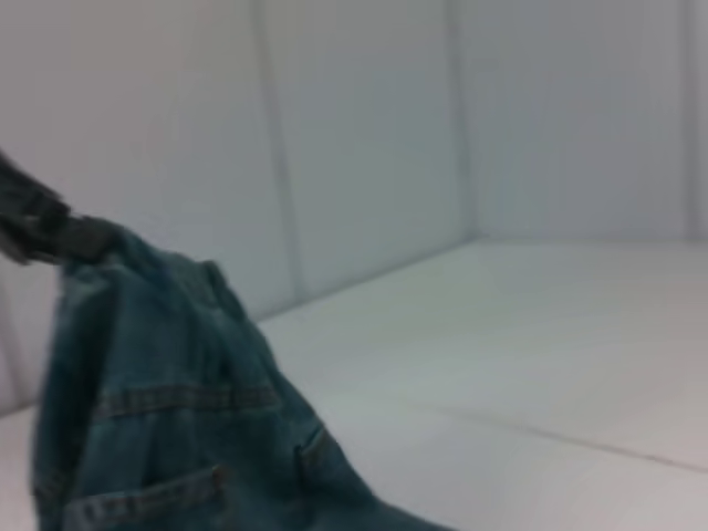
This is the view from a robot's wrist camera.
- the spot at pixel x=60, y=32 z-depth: 700 mm
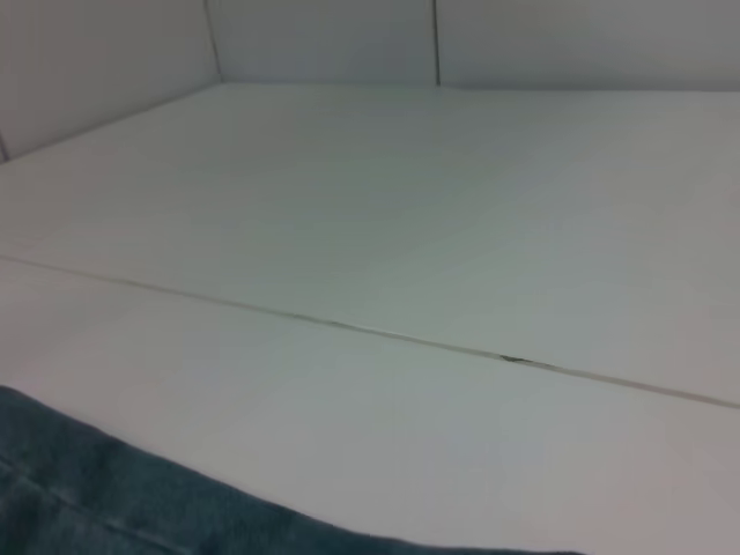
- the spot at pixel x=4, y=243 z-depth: 632 mm
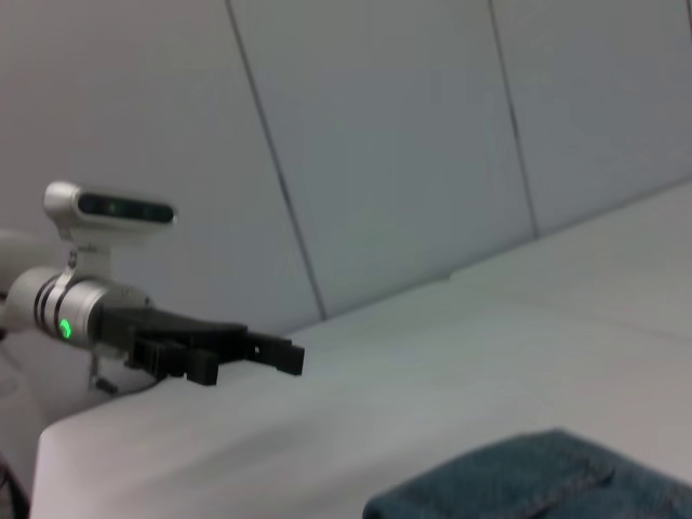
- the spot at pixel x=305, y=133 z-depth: 876 mm
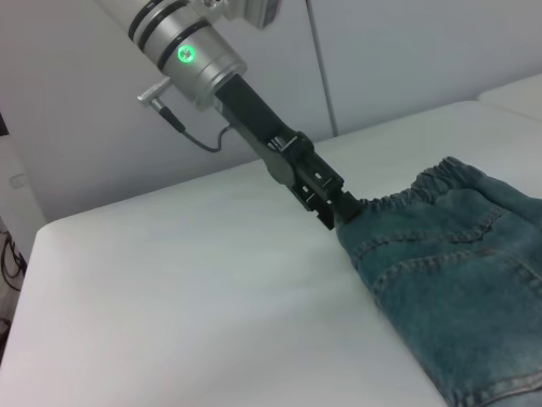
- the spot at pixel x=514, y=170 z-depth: 637 mm
